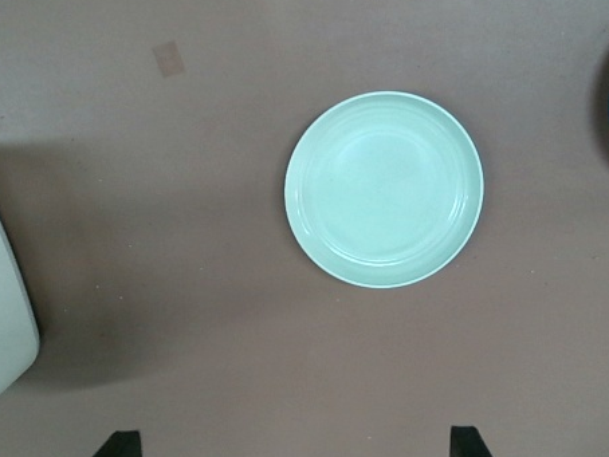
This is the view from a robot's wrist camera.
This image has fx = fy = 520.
Does the point at (282, 456) appear deeper in the image than the mint-green plate near (384, 189)?
A. Yes
B. No
Answer:
A. Yes
Roughly how far is the mint-green plate near (384, 189) from the point at (433, 421) in the actual scene?
A. 29.0cm
B. 3.9cm
C. 14.9cm
D. 7.6cm
Answer:
A. 29.0cm
Looking at this photo, what's the depth of the point at (433, 421)?
A. 397.0cm
B. 212.3cm
C. 60.7cm
D. 113.5cm
Answer:
C. 60.7cm
What depth would a depth sensor at the camera report for the point at (250, 153)?
A. 101.3cm
B. 53.3cm
Answer:
B. 53.3cm
